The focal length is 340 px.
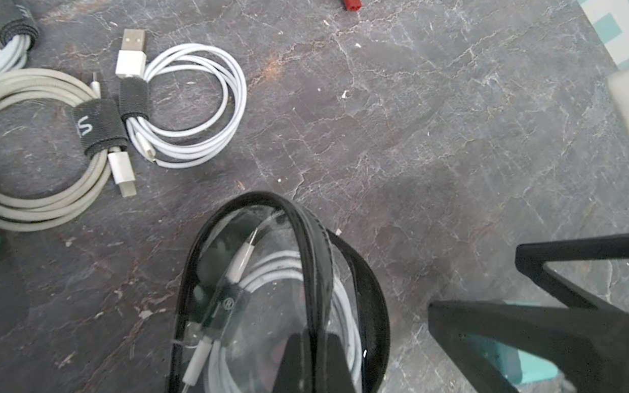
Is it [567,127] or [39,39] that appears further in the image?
[567,127]

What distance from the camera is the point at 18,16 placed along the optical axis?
0.162 m

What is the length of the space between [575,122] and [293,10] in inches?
11.55

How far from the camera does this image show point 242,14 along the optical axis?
0.231 metres

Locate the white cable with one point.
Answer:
(188, 104)

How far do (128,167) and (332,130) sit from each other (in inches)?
5.01

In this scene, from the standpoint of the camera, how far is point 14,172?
6.39 inches

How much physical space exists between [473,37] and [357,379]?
11.98 inches

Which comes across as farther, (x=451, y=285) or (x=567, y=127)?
(x=567, y=127)

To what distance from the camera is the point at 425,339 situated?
0.218 metres

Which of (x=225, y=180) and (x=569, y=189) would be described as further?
(x=569, y=189)

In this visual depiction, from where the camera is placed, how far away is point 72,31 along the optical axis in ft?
0.615

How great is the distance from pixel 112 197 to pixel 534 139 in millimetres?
333

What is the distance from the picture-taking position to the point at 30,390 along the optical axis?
14.8cm

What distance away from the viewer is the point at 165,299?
0.568 feet

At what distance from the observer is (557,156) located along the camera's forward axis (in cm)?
31.0

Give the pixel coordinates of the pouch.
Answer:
(267,268)

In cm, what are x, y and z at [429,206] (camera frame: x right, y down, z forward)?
(8.2, 0.5, 24.5)

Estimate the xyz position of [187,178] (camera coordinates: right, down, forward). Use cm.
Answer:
(-7.2, -1.1, 19.1)
